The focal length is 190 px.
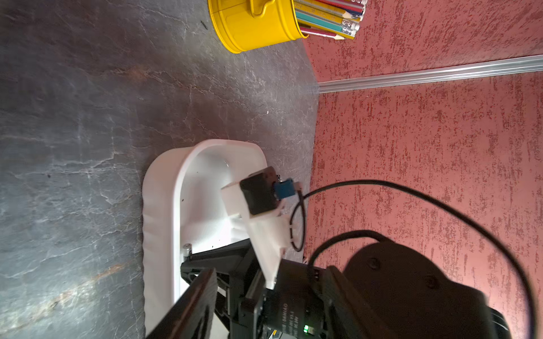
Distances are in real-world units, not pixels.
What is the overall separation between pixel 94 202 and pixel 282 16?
25.6cm

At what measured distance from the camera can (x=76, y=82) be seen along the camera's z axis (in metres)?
0.140

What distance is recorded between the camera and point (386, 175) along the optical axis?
2.466 ft

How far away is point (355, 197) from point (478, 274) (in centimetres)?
41.9

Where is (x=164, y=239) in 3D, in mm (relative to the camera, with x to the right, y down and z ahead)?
(-87, 55, 158)

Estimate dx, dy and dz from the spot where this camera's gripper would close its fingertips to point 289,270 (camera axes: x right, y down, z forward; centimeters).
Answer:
(1.9, 3.9, 8.2)

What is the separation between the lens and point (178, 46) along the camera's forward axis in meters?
0.213

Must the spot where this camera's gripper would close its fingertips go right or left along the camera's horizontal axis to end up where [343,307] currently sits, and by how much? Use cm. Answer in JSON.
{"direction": "right", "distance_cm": 2.6}

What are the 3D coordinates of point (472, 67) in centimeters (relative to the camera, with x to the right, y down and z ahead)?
(69.5, -32.2, 65.0)

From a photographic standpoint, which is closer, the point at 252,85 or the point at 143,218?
the point at 143,218

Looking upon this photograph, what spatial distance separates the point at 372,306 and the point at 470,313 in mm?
43

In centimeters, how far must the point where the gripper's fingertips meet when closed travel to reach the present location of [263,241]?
7.0

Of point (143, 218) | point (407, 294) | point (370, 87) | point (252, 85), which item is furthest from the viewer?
point (370, 87)

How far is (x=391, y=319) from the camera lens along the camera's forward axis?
0.302ft

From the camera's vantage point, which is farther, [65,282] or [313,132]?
[313,132]

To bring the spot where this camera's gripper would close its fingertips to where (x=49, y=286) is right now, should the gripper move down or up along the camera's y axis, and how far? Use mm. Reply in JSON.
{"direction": "down", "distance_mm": 28}

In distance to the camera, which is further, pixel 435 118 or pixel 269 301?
pixel 435 118

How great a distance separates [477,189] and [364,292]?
836 mm

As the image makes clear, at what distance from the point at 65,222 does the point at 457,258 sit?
95.6cm

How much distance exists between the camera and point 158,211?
0.533ft

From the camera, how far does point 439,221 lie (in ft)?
2.188

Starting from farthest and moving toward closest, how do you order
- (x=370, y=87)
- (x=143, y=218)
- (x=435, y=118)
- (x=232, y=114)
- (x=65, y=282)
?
(x=370, y=87) > (x=435, y=118) > (x=232, y=114) > (x=143, y=218) > (x=65, y=282)

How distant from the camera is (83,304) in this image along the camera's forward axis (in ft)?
0.498

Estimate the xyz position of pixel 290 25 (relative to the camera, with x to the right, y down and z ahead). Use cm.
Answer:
(2.5, -16.1, 22.9)

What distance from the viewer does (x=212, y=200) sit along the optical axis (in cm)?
27.6

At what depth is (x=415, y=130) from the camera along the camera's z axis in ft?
2.386

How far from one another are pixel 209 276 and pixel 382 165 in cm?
83.2
